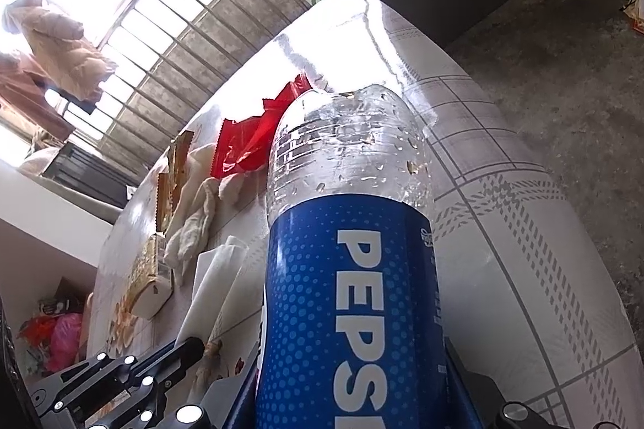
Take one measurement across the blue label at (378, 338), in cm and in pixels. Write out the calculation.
Real size ~ 5.1 cm
Opposite edges: (264, 338), (442, 338)
Size in the image = 442 - 264 = 178 px
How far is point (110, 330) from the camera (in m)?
0.399
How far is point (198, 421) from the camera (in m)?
0.071
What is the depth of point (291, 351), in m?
0.085
